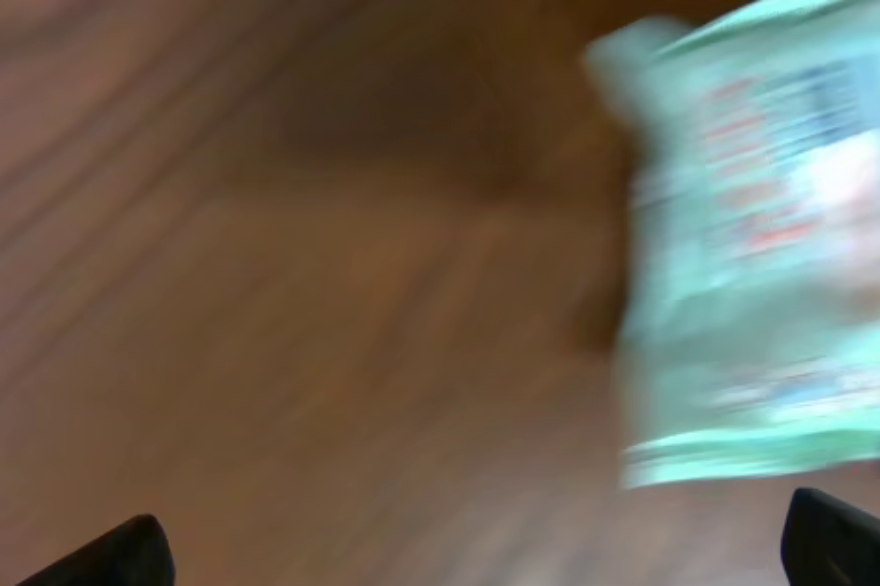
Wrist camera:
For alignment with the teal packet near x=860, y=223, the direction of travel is right.
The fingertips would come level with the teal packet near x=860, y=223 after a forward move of 8.1 cm.
